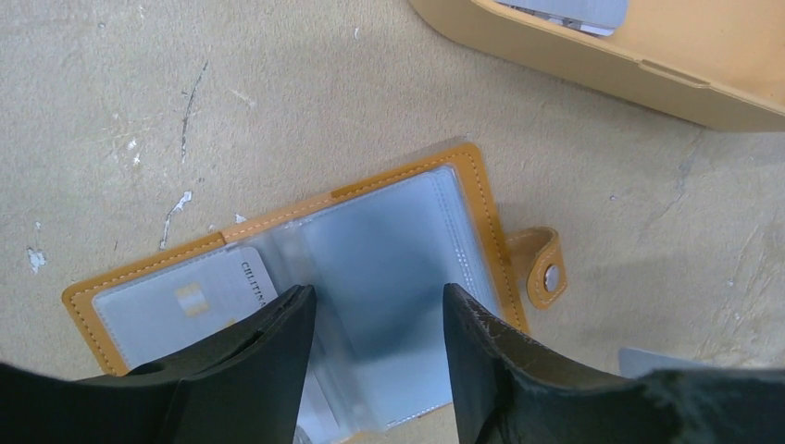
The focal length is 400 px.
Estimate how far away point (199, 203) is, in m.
0.144
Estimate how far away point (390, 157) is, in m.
0.152
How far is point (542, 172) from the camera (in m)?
0.163
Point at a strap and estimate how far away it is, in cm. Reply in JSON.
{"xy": [532, 242], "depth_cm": 16.7}
